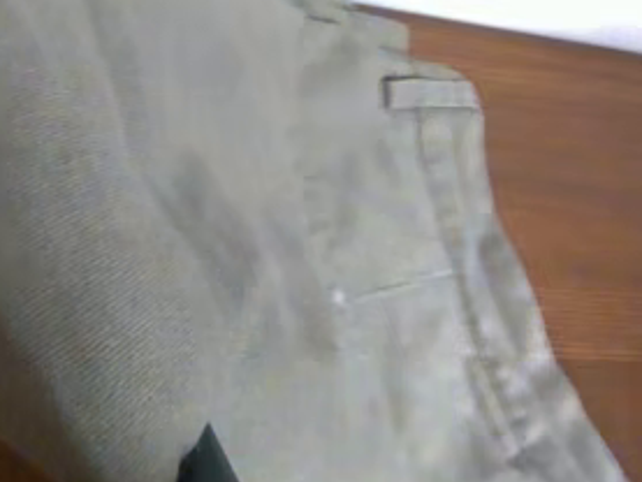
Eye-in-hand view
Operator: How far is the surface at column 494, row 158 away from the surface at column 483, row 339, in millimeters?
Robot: about 82mm
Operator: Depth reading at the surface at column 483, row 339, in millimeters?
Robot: about 322mm
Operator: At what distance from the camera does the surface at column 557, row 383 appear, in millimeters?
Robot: about 334mm
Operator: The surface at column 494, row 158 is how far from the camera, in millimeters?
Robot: about 352mm
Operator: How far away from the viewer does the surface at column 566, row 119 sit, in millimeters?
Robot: about 379mm
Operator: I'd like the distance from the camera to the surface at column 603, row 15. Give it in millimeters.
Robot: about 373mm
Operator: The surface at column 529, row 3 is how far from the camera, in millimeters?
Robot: about 355mm
